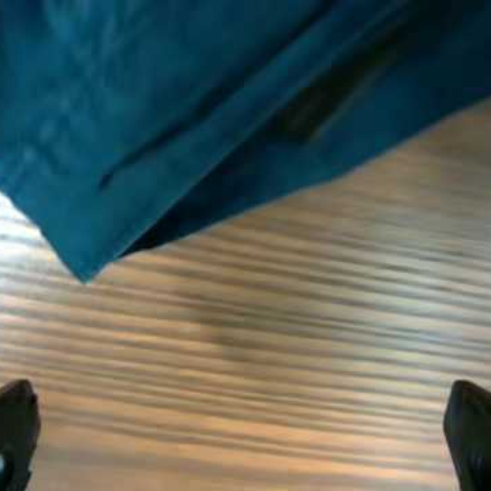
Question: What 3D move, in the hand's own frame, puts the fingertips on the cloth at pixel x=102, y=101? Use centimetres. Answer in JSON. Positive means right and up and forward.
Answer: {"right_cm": -3.7, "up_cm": 5.5, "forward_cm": 5.2}

